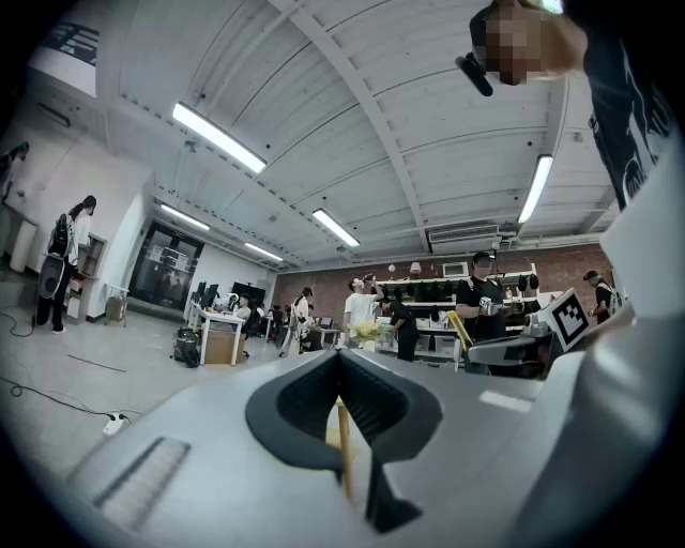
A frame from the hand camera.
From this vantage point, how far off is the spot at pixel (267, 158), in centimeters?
The depth is 195.7 centimeters.
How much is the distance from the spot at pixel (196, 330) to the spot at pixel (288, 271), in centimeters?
Somewhere around 399.6 centimeters.
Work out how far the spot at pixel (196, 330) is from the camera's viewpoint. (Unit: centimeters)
Somewhere near 257.1 centimeters.
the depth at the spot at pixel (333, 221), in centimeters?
About 268.4 centimeters from the camera.
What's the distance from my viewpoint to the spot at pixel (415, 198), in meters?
About 2.179 meters from the camera.
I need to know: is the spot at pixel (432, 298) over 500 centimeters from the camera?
no
